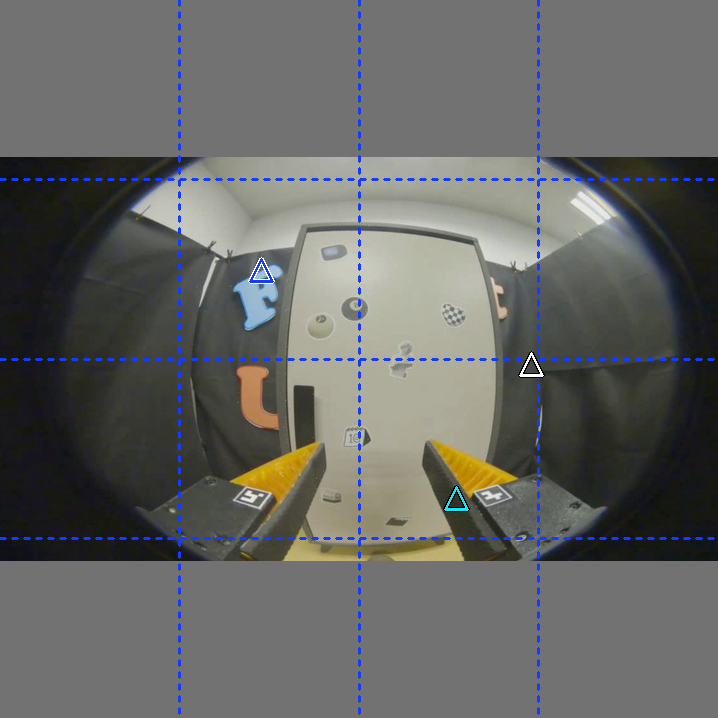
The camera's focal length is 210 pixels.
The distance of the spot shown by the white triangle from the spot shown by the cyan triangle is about one thousand one hundred nine millimetres.
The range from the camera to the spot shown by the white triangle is seven hundred eighty-nine millimetres.
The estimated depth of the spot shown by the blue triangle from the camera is nine hundred thirty-six millimetres.
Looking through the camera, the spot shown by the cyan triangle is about sixty-eight millimetres away.
